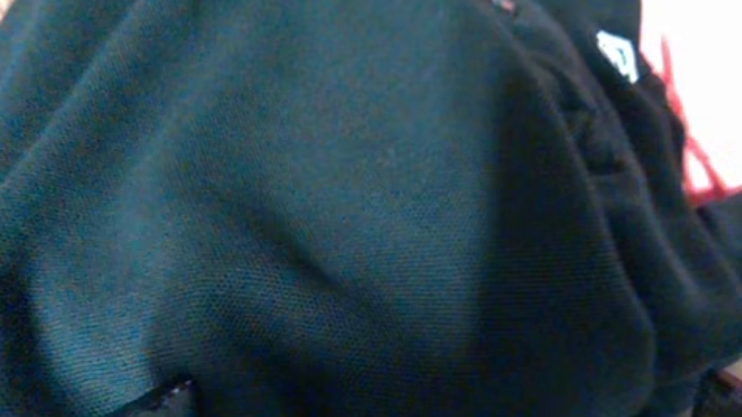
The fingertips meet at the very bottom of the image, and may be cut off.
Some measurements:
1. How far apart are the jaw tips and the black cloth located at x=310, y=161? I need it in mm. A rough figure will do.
56 mm away.
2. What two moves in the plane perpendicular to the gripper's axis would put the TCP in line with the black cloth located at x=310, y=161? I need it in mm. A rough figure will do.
It's 27 mm to the left and 36 mm up.
